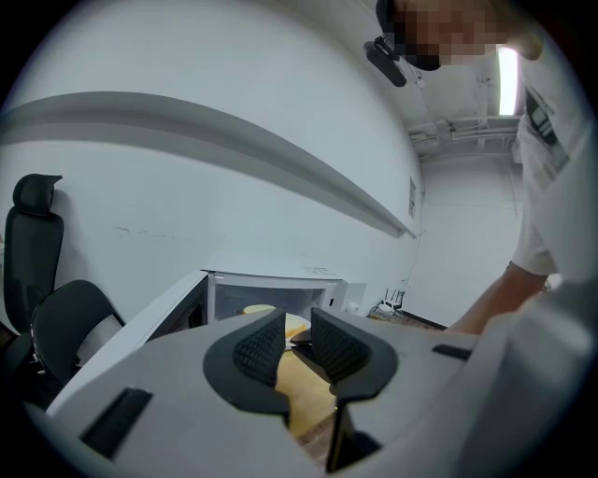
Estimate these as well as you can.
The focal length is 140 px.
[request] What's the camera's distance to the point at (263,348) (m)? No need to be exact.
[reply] approximately 0.08 metres
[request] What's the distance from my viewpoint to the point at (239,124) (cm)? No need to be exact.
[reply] approximately 47 centimetres
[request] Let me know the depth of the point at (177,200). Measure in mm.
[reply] approximately 477 millimetres
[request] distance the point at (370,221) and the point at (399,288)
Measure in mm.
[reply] approximately 1760 millimetres
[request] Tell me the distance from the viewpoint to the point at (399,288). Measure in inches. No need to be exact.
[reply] approximately 86 inches
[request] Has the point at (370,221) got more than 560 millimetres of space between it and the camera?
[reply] yes
